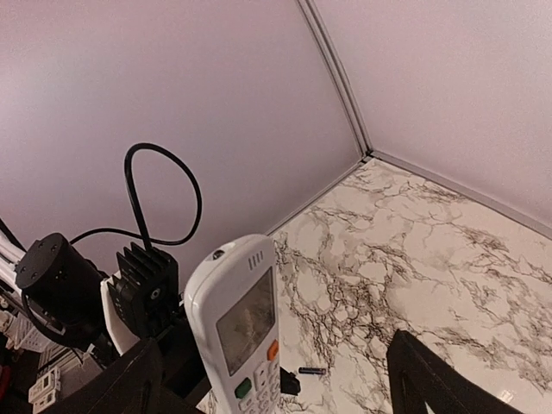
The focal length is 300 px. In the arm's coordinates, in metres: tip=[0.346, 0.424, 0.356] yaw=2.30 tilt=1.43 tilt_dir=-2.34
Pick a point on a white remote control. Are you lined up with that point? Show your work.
White remote control: pixel (230, 306)
Going straight down, the gripper lands: below the image
Error right in the image ≈ -0.011 m
Error up in the image ≈ 0.015 m
Image right, in the arm's axes = (cos(yaw), sin(yaw)) = (cos(2.30), sin(2.30)) = (-0.666, 0.746)
Image up, in the arm's axes = (-sin(yaw), cos(yaw)) = (-0.746, -0.666)
Move = error right · image right + error up · image up = -0.011 · (-0.666, 0.746) + 0.015 · (-0.746, -0.666) = (-0.004, -0.018) m
Target = tip + move = (0.346, 0.424) + (-0.004, -0.018) = (0.342, 0.406) m
Length of the move = √((-0.004)² + (-0.018)²) = 0.018 m
Lined up (within 0.02 m)? 0.018 < 0.02, so yes
